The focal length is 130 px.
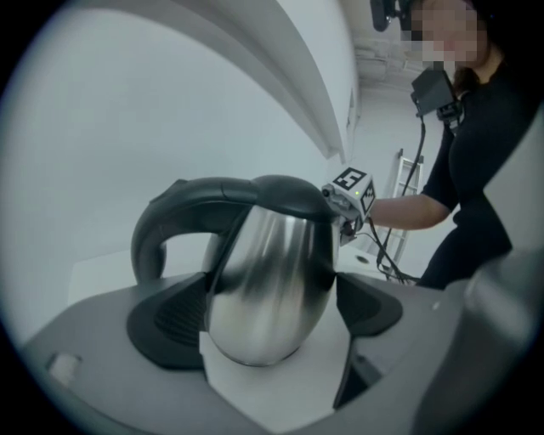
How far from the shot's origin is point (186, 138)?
24.7 centimetres

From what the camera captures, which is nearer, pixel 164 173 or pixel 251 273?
pixel 251 273

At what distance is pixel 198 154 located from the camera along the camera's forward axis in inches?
11.34

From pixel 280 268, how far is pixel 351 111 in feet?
6.357

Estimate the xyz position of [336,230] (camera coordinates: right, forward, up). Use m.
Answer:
(0.039, 0.073, -0.011)

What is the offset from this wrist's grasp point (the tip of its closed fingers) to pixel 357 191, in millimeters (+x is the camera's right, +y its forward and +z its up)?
(142, 90, 91)

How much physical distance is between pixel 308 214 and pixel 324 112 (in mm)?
833

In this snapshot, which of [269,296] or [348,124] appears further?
[348,124]

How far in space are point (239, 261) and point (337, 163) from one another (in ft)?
5.040

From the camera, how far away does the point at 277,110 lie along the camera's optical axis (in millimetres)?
440

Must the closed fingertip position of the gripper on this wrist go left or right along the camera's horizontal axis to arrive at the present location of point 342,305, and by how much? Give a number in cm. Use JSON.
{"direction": "right", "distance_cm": 3.8}

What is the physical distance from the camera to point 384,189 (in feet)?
4.335

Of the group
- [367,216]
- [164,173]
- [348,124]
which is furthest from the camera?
[348,124]

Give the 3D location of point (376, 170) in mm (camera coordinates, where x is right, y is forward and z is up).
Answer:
(1372, 1356, 559)

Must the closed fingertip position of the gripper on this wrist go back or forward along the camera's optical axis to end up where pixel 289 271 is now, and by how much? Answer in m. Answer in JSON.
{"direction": "back", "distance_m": 0.048}

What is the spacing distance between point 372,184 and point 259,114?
0.422 m

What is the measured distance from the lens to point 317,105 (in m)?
0.548

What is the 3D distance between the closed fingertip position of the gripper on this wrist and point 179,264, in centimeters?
37.3

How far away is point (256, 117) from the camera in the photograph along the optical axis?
0.382 m

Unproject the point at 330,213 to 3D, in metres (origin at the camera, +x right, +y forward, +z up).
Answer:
(0.033, 0.068, -0.001)

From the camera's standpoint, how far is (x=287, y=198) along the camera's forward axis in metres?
0.067

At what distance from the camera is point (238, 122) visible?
13.39 inches

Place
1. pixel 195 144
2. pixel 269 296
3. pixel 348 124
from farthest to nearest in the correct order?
pixel 348 124 > pixel 195 144 > pixel 269 296

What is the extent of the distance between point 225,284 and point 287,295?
3.5cm

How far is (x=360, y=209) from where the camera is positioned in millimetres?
201

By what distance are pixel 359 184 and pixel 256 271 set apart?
0.234m

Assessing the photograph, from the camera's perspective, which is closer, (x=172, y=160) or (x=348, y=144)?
(x=172, y=160)
